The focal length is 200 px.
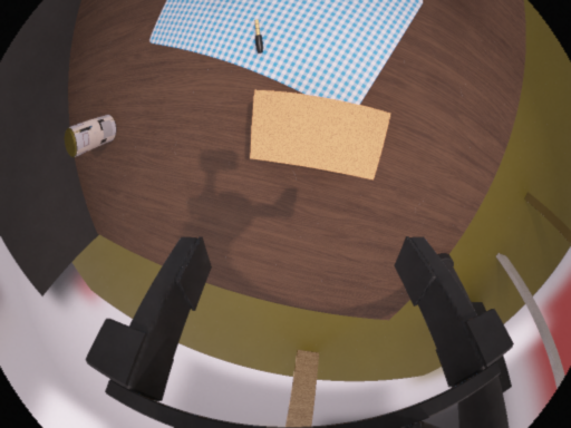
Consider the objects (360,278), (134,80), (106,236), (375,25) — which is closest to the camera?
(375,25)

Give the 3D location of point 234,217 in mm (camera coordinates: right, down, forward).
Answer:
(-103, 8, 398)

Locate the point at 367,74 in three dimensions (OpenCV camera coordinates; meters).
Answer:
(0.119, -0.203, 0.226)

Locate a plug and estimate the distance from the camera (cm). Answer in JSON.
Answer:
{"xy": [258, 38], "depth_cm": 20.9}

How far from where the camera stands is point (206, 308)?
1.878 m

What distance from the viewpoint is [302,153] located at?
0.776 ft

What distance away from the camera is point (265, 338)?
206.2 centimetres

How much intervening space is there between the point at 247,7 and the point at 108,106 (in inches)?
14.70

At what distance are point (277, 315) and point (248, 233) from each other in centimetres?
158.1

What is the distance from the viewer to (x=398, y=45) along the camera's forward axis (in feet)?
0.620

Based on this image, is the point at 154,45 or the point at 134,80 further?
the point at 134,80

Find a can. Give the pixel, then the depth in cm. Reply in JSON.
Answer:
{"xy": [89, 135], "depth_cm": 24.7}

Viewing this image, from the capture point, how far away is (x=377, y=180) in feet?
1.024

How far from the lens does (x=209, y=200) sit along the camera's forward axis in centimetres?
38.4

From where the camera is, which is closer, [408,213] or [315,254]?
[408,213]

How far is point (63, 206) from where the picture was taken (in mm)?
369

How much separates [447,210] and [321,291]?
13.99 inches

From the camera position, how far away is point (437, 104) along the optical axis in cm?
22.3

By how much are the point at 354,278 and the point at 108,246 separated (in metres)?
2.592

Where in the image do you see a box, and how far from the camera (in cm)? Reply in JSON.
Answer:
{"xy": [317, 133], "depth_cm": 22.1}
